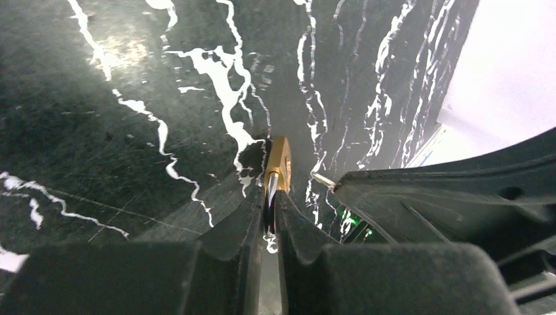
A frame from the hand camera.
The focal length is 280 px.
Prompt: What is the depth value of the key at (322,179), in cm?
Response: 25.1 cm

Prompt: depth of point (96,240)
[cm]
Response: 11.7 cm

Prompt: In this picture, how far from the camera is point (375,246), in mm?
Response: 36 mm

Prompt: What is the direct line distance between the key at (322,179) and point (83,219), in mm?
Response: 184 mm

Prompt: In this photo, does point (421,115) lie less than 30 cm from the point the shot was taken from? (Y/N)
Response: N

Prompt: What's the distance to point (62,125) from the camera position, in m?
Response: 0.089 m

